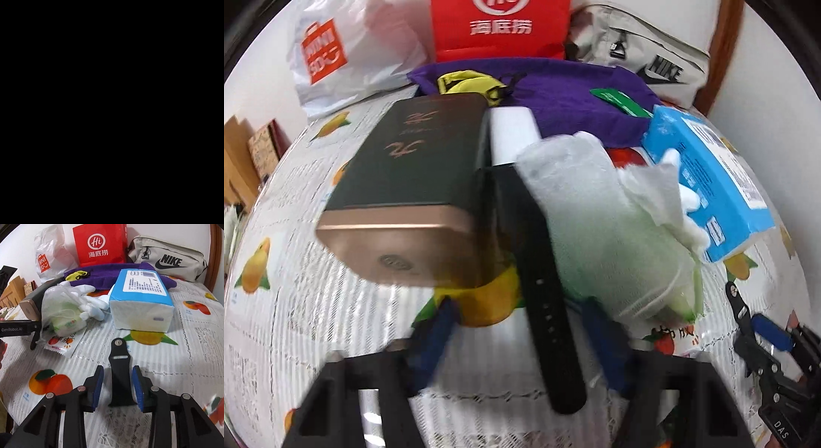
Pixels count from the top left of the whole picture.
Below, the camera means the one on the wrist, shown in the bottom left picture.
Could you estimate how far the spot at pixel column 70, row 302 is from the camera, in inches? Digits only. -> 6.8
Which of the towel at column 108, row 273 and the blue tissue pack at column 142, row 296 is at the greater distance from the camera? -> towel
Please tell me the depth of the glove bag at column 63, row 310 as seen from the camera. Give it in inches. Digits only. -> 6.5
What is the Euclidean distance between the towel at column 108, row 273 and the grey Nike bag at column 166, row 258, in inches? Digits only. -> 9.7
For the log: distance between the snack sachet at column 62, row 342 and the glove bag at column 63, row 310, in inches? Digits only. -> 2.2
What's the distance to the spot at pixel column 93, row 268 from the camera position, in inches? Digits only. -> 15.8
